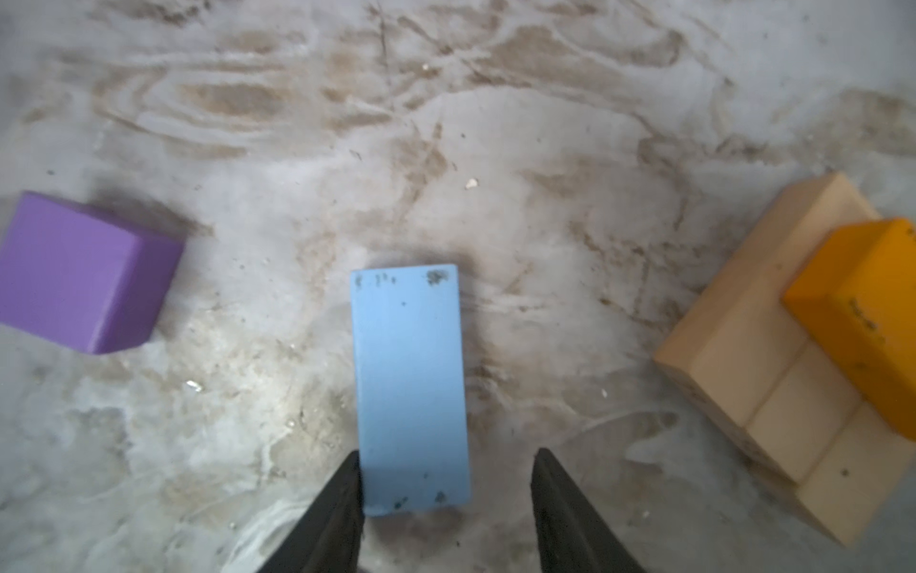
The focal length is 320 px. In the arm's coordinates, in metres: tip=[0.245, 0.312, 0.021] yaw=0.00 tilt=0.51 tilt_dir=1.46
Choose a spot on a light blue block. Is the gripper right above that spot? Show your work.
Light blue block: at (411, 376)
Where the gripper would land: (447, 468)
Offset right in the image ≈ -0.010 m
Offset up in the image ≈ 0.027 m
Image right, in the arm's axes = (cos(yaw), sin(yaw)) = (cos(0.00), sin(0.00)) = (1.000, 0.000)
Image up, in the arm's axes = (-sin(yaw), cos(yaw)) = (0.000, 1.000)
Move = offset right * image right + offset up * image up = -0.010 * (1.000, 0.000) + 0.027 * (0.000, 1.000) = (-0.010, 0.027) m
New position = tip + move = (0.245, 0.312) + (-0.010, 0.027) = (0.235, 0.339) m
Distance to move = sqrt((-0.010)^2 + 0.027^2) = 0.029 m
Lined up (within 0.02 m)? 0.029 >= 0.02, so no
